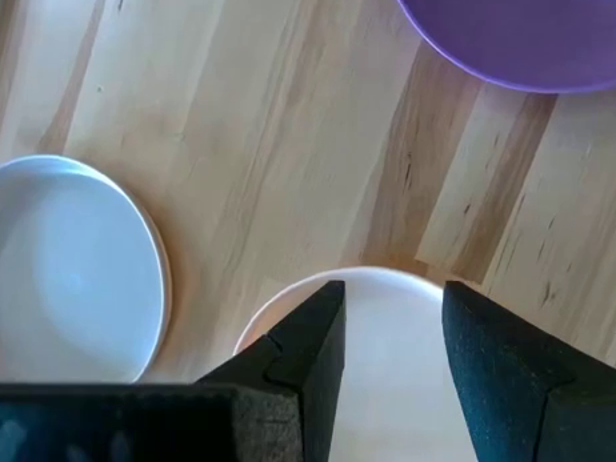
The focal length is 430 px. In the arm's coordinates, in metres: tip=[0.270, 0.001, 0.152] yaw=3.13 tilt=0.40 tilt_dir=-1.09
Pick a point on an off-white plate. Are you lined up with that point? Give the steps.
Off-white plate: at (56, 276)
Where the gripper would land: (428, 255)
Error right in the image ≈ -0.277 m
Error up in the image ≈ -0.018 m
Image right, in the arm's axes = (cos(yaw), sin(yaw)) = (cos(3.13), sin(3.13)) = (-1.000, 0.012)
Image up, in the arm's axes = (-sin(yaw), cos(yaw)) = (-0.012, -1.000)
Move = error right × image right + error up × image up = -0.277 × (-1.000, 0.012) + (-0.018) × (-0.012, -1.000) = (0.277, 0.015) m
Target = tip + move = (0.270, 0.001) + (0.277, 0.015) = (0.547, 0.016) m
Length of the move = √(0.277² + 0.015²) = 0.277 m
Lined up (within 0.02 m)? 0.277 ≥ 0.02, so no
